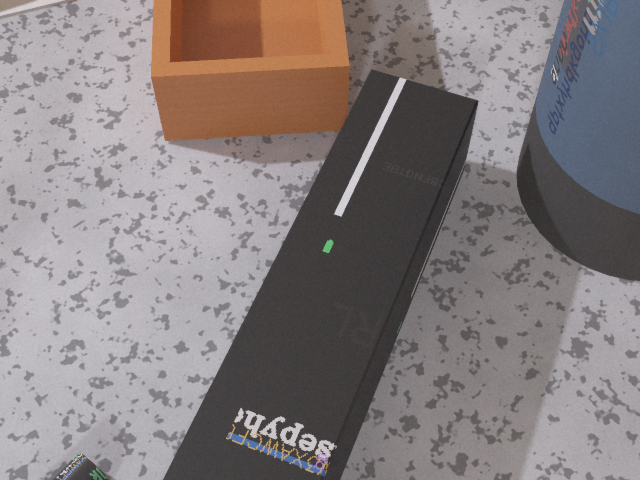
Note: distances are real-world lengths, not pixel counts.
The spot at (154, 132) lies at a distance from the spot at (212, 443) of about 0.16m.
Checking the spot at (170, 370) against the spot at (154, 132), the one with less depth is the spot at (170, 370).
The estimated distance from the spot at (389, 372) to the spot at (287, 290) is 0.06m.
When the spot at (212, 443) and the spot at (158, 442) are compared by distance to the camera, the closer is the spot at (212, 443).
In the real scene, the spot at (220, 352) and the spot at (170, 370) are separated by 0.02m, point to point.
